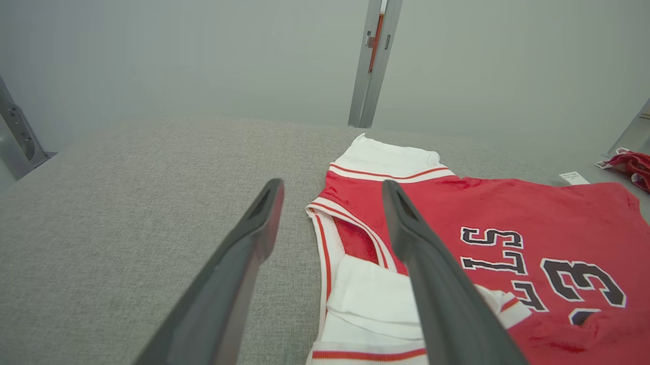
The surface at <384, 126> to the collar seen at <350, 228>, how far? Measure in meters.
approx. 0.618 m
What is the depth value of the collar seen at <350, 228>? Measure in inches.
approx. 9.2 in
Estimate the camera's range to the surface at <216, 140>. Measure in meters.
approx. 0.350 m
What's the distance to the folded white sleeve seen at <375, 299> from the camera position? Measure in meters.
approx. 0.173 m
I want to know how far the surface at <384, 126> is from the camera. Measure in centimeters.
approx. 79.5 cm
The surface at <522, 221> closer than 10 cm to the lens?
no
